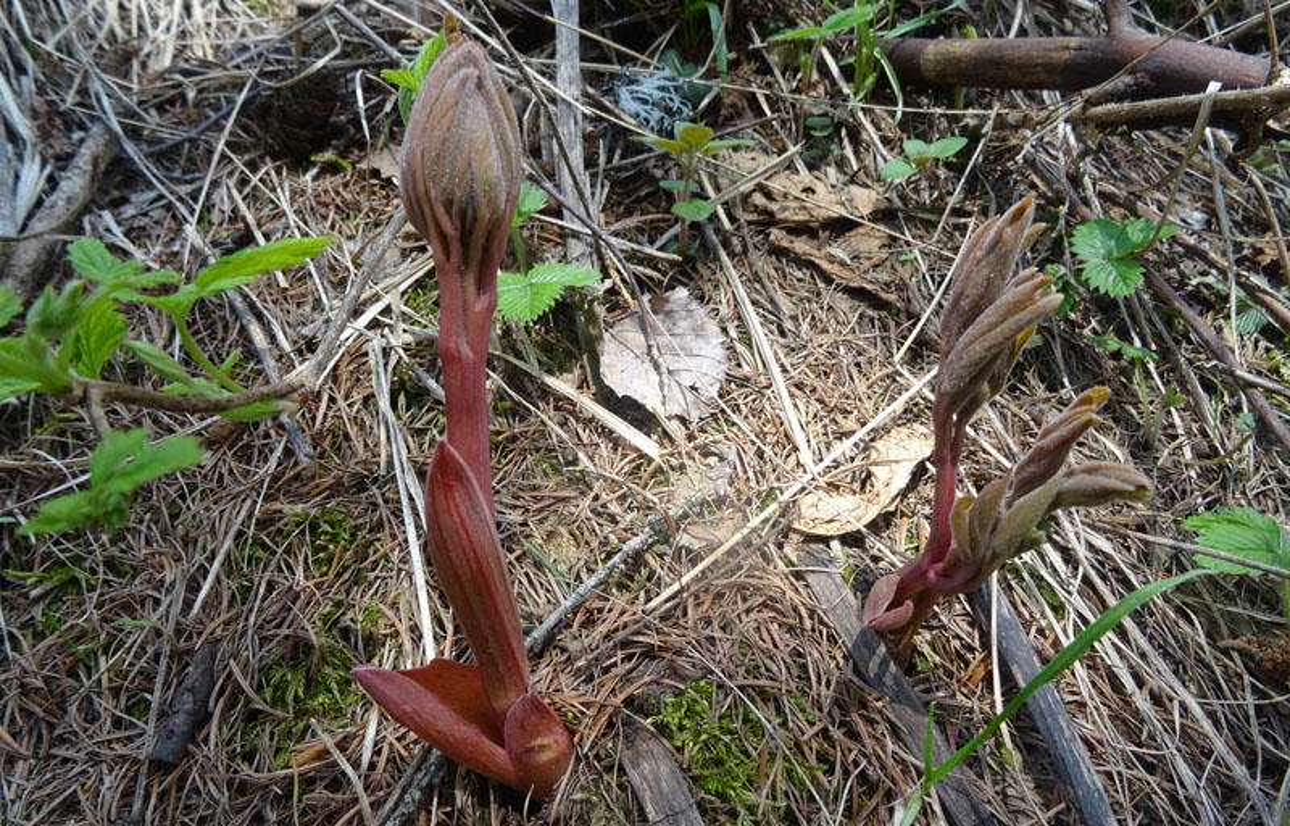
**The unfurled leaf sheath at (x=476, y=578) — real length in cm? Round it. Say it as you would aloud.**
five centimetres

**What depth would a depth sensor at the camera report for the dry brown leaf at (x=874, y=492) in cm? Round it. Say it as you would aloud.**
twenty-five centimetres

